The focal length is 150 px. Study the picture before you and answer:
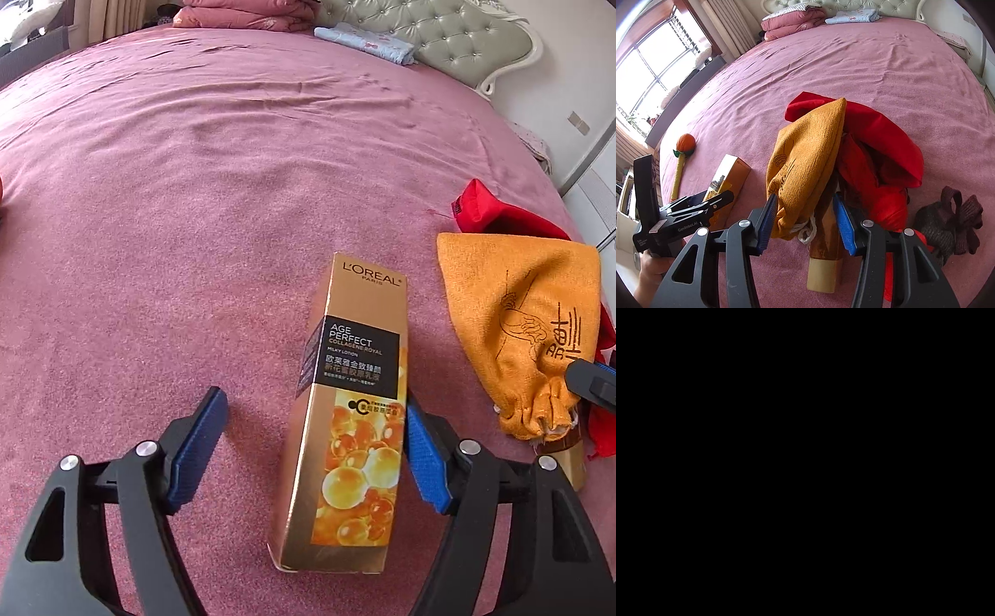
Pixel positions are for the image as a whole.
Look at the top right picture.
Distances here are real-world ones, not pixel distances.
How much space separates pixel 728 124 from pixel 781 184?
0.30m

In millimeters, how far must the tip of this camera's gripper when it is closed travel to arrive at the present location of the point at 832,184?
28

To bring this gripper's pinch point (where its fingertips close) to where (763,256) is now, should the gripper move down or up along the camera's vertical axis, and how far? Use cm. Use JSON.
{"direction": "down", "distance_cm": 8.1}

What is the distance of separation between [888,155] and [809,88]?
0.821 feet

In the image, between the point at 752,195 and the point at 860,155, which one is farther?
the point at 752,195

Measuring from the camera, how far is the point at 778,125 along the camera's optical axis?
0.26m

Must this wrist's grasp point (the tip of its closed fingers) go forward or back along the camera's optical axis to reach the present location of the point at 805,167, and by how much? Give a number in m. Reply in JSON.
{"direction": "back", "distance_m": 0.019}

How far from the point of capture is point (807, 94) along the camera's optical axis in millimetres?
191

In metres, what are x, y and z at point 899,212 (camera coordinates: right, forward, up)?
(0.072, 0.088, -0.041)

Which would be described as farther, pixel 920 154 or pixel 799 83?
pixel 799 83

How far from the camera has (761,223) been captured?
0.261 ft

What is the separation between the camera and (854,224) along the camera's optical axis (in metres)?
0.08

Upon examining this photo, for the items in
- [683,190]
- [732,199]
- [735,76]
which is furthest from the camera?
[735,76]

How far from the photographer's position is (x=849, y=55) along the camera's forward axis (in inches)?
13.38

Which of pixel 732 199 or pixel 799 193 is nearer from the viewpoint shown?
pixel 799 193

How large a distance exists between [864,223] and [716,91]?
897mm

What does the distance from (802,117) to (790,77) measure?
297mm

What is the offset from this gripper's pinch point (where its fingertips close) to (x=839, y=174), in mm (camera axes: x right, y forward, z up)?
(31, 1, 23)

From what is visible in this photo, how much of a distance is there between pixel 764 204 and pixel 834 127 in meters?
0.14

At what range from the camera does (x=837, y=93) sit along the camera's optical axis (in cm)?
25.3

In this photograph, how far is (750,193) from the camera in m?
0.20

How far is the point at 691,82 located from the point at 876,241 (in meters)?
2.23

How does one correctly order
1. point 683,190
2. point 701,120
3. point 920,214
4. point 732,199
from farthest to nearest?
1. point 701,120
2. point 683,190
3. point 732,199
4. point 920,214

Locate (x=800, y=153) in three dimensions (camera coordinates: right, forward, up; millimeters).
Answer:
(-3, 123, 5)

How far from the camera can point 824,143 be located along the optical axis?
0.347 feet

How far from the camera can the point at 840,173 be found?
4.95 inches

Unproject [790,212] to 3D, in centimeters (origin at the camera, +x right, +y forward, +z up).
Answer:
(-1.2, 11.2, -4.3)
